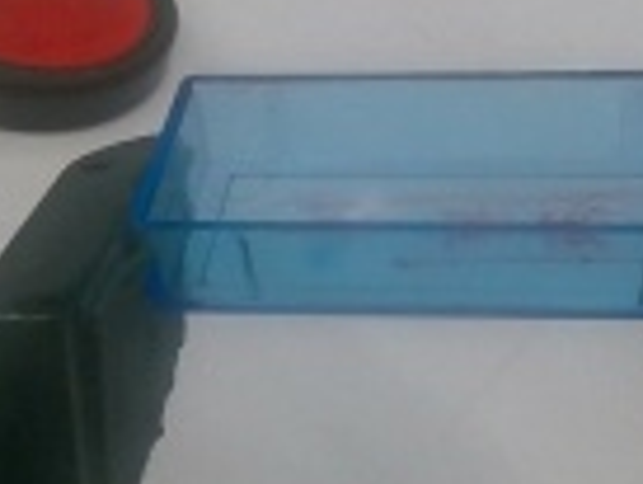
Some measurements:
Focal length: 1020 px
Q: depth of pixel <448, 21>
Tell me briefly.
A: Estimated at 30.0 centimetres.
Q: How far does pixel <21, 91> lie from the point of view of this shot? Tell me briefly.
A: Its depth is about 21.9 centimetres.
Q: Is distance camera to pixel <72, 39> smaller than 10 centimetres?
A: no
Q: Compute the depth of pixel <363, 359> in camera coordinates. Tell me briefly.
A: About 21.3 centimetres from the camera.
Q: Pixel <359, 392> to pixel <21, 91>, how far? Tell me briefly.
A: Best guess: 9.6 centimetres.
